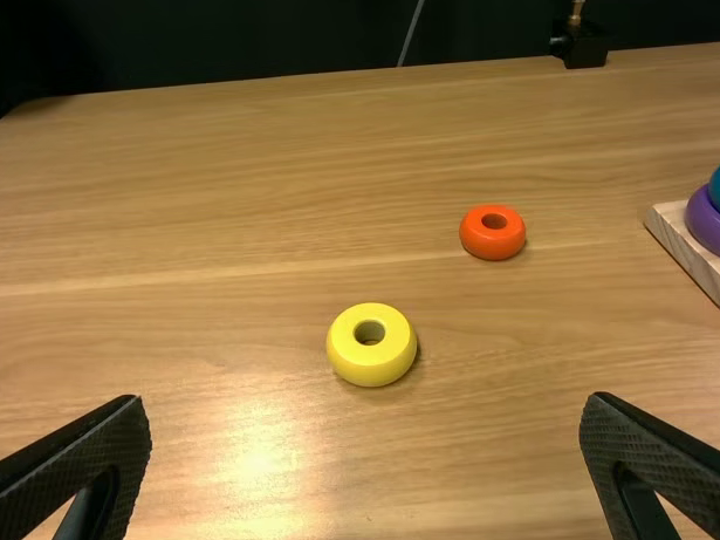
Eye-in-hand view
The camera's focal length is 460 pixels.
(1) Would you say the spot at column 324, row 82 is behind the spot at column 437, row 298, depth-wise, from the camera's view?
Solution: yes
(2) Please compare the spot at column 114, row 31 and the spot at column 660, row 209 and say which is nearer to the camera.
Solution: the spot at column 660, row 209
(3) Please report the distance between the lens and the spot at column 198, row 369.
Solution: 25.5 centimetres
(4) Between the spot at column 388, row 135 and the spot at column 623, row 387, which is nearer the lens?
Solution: the spot at column 623, row 387
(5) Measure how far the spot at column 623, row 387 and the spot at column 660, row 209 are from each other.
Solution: 14.1 centimetres
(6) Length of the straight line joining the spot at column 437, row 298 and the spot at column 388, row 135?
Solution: 21.6 centimetres
